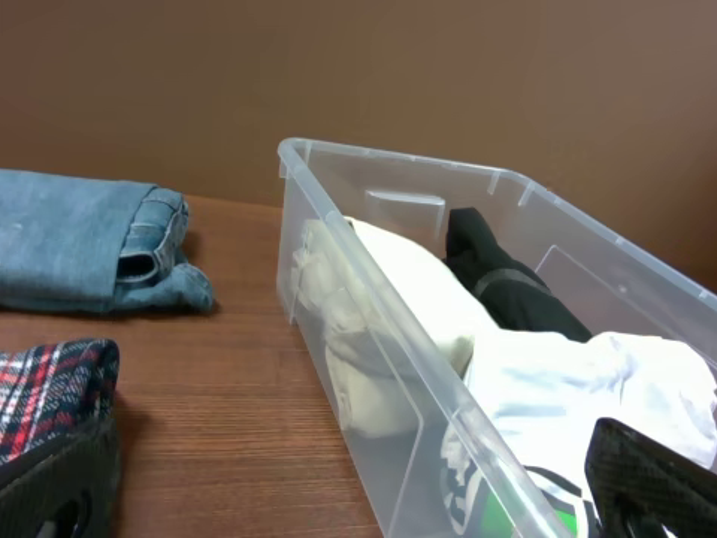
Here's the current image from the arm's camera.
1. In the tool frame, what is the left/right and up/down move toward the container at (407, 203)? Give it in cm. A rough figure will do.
Go 5 cm to the right and 7 cm down.
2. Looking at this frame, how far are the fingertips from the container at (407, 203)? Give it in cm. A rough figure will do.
Roughly 37 cm.
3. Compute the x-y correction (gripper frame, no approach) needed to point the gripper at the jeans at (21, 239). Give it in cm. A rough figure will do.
The sideways and vertical offset from the gripper's axis to the jeans at (21, 239) is 25 cm to the left and 6 cm down.
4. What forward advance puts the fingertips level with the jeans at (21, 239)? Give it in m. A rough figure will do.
Roughly 0.26 m.
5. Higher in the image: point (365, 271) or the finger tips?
In the image, point (365, 271) appears higher than the finger tips.
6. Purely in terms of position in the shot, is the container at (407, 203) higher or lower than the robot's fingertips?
In the shot, the container at (407, 203) appears higher than the robot's fingertips.
